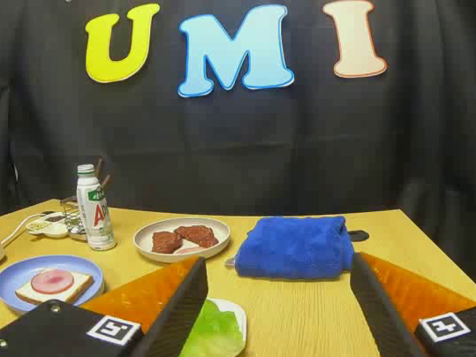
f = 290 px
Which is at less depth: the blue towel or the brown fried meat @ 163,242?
The blue towel
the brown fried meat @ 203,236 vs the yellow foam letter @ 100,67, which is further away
The yellow foam letter
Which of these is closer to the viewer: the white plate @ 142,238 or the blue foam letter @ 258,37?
The white plate
